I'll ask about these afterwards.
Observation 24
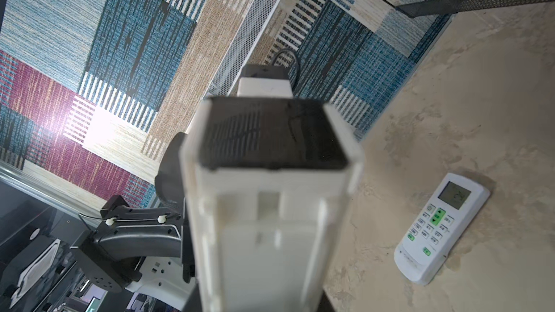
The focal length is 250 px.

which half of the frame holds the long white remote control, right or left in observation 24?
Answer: Right
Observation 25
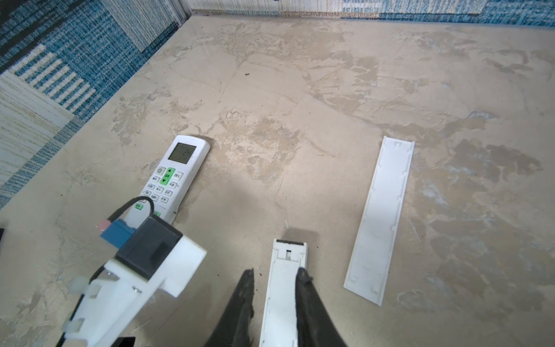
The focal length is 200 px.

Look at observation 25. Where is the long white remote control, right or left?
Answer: Left
